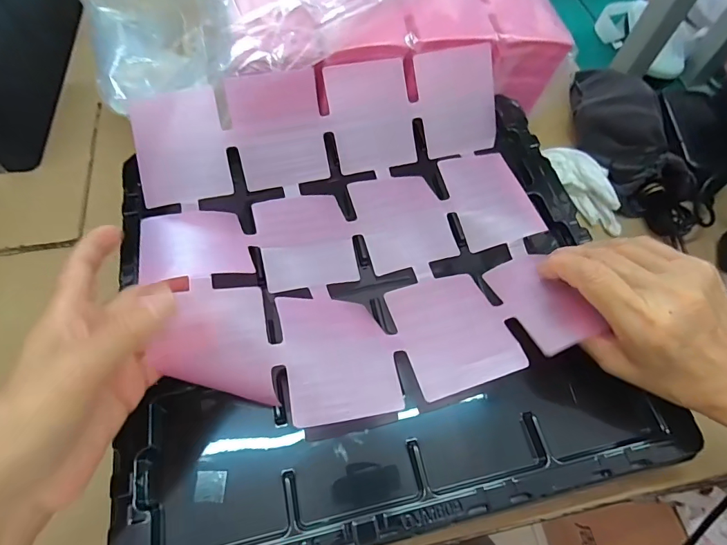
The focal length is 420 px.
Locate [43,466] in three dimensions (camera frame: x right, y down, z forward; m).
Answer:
(-0.146, 0.088, 0.192)

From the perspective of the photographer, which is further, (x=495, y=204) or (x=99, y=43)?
(x=99, y=43)

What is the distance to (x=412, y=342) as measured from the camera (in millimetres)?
294

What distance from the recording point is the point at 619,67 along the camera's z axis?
1.658 ft

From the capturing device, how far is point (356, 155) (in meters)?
0.372

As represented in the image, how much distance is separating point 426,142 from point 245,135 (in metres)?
0.159

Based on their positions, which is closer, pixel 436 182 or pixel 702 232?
pixel 436 182

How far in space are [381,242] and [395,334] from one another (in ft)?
0.269

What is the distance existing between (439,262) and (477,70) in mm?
182

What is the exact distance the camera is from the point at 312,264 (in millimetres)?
324

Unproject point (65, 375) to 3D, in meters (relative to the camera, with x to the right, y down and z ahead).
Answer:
(-0.134, 0.046, 0.189)

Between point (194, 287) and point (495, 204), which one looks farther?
point (495, 204)

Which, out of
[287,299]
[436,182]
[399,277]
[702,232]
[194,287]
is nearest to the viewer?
[194,287]

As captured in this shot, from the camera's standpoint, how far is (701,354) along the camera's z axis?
0.774 ft

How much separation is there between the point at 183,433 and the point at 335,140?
0.270m

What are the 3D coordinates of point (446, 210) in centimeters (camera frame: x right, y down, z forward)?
(7.0, -5.2, 35.6)

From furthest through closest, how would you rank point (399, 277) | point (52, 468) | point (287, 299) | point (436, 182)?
point (436, 182) → point (399, 277) → point (287, 299) → point (52, 468)

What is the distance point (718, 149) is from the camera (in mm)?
466

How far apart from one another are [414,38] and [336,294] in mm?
235

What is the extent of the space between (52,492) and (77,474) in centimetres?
1.3

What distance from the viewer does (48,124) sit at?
1.549 ft

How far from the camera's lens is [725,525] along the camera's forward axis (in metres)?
0.658

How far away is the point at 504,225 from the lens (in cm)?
35.0
